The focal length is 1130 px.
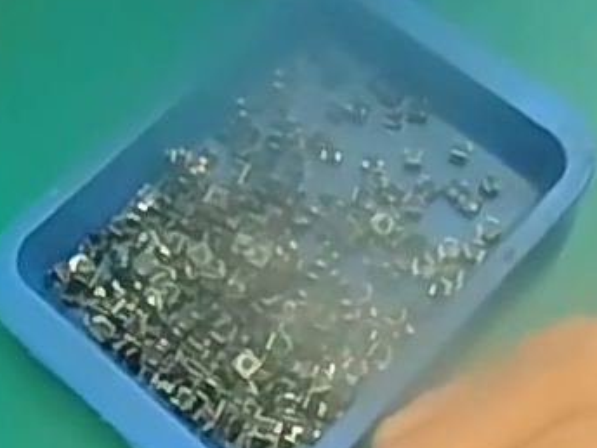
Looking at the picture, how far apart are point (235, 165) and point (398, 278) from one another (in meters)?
0.06

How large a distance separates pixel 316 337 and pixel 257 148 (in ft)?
0.23

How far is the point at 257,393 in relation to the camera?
1.037 ft

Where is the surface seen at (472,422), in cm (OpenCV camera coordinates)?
(3.1, 3.6, 20.1)

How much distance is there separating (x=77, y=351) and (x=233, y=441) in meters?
0.05

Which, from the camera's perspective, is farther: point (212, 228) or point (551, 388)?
point (212, 228)

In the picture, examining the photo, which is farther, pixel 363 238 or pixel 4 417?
pixel 4 417

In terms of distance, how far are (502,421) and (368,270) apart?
0.449 ft

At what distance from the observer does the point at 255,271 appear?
33.3 cm

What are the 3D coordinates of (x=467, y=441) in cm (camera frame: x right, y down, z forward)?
(3.0, 3.9, 19.7)

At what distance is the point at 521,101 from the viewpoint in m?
0.34

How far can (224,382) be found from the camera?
1.041 feet

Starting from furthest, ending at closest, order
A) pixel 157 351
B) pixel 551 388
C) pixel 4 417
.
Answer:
pixel 4 417 → pixel 157 351 → pixel 551 388

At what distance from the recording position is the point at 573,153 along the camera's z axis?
32.8 centimetres

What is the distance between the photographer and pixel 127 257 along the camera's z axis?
33.8 centimetres

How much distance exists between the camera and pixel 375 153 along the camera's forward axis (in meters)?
0.35

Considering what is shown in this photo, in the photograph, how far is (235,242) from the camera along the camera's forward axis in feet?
1.11

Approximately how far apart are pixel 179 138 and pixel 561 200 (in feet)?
0.40

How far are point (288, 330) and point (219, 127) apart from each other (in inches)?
3.06

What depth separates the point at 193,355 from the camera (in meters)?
0.32

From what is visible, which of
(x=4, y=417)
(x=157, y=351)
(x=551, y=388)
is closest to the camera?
(x=551, y=388)

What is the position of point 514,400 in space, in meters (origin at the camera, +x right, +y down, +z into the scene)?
(0.039, 0.032, 0.203)
